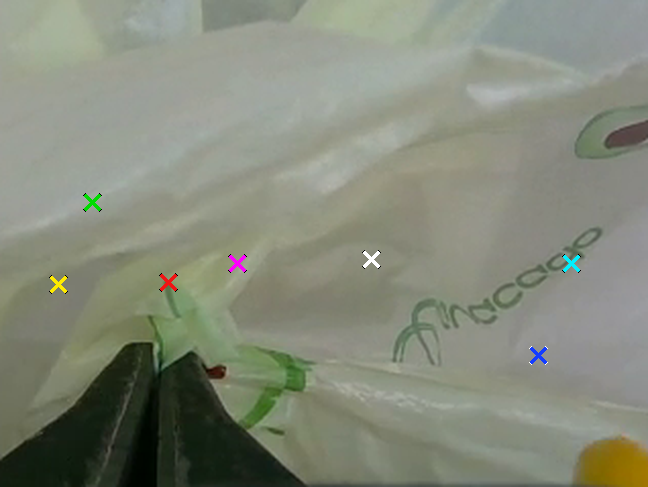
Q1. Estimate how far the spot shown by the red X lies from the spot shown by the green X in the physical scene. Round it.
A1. 2 centimeters

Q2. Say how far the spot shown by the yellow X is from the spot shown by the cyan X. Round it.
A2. 15 centimeters

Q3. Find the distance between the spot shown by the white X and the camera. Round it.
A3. 21 centimeters

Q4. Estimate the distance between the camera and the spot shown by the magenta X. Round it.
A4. 16 centimeters

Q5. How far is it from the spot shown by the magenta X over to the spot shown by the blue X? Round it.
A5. 11 centimeters

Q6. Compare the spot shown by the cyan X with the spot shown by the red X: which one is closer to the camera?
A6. The spot shown by the red X

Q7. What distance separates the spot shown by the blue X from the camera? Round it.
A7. 23 centimeters

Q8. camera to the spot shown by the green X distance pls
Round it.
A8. 14 centimeters

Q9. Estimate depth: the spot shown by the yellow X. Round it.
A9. 14 centimeters

